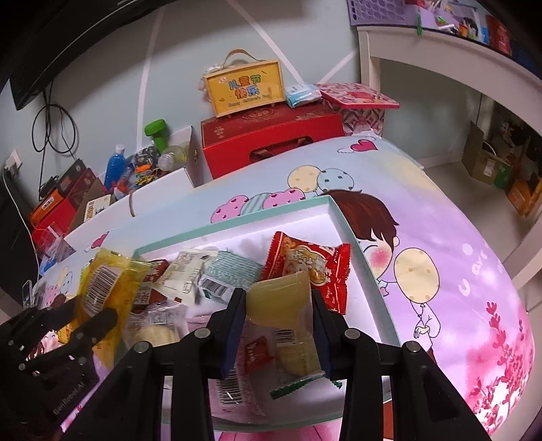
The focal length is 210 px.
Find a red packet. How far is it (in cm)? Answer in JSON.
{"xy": [328, 265], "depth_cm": 17.7}
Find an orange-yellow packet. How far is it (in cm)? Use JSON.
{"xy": [111, 279], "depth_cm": 13.2}
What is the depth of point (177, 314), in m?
0.193
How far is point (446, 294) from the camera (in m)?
0.164
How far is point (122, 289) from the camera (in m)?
0.141
